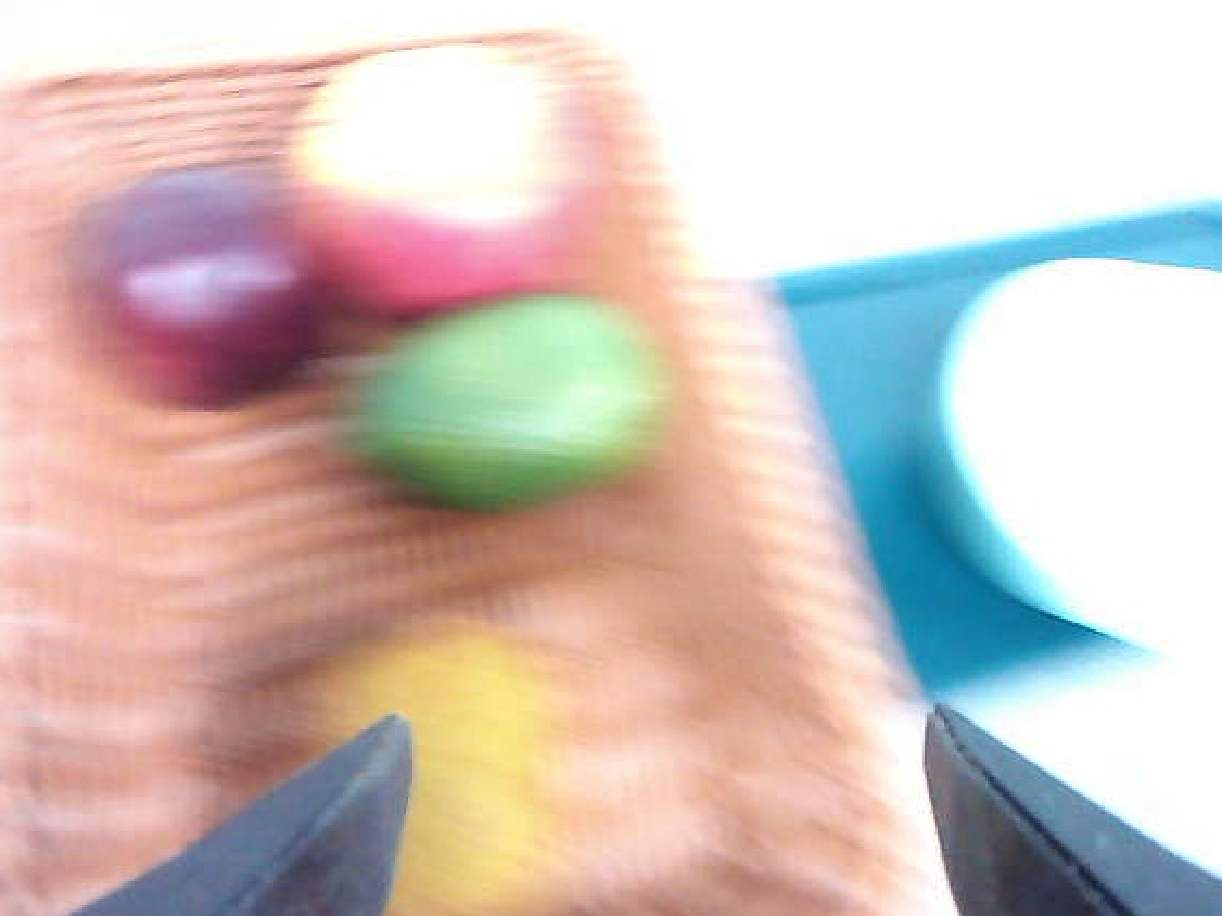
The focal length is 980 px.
1. Told to pick the object farther left in the photo, which should the robot choose: the dark purple fruit at pixel (200,272) or the green fruit at pixel (517,402)?
the dark purple fruit
2. In an unmirrored copy of the camera image, which side of the dark purple fruit at pixel (200,272) would the green fruit at pixel (517,402) appear on: right or left?
right
